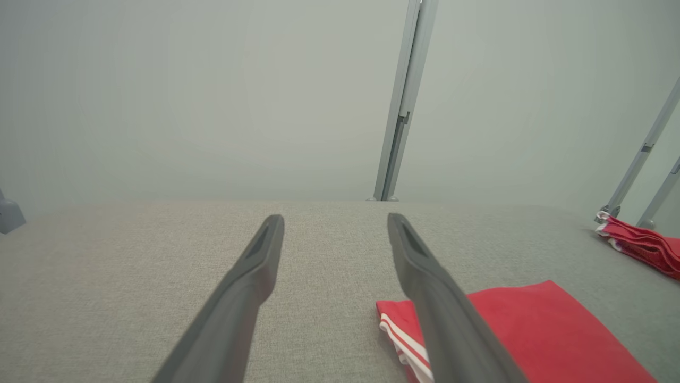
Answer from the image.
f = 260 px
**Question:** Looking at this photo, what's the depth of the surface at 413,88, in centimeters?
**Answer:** 68.5

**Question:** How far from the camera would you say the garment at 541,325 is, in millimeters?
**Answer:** 213

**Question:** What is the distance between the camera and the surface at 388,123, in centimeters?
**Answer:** 70.3

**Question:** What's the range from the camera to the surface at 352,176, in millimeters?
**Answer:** 744

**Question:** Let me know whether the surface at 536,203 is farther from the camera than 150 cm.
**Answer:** no

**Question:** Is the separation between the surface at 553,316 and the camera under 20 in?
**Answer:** yes

